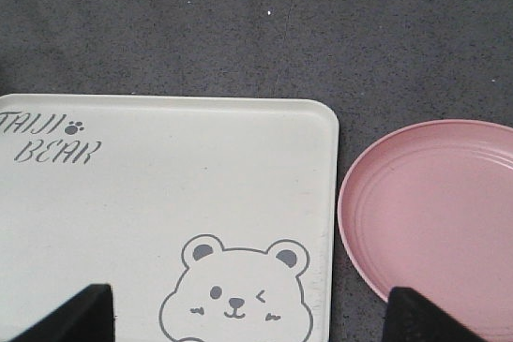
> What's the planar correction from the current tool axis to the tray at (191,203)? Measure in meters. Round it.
It's 0.05 m left and 0.08 m down in the gripper's frame.
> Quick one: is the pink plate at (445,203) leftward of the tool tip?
no
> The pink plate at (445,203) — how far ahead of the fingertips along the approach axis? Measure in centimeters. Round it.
Around 26 cm forward.
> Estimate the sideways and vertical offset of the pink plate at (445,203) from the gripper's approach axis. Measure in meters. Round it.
Shift 0.16 m right and 0.07 m down.
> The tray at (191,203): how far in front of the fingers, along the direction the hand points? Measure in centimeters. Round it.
That'd be 29 cm.
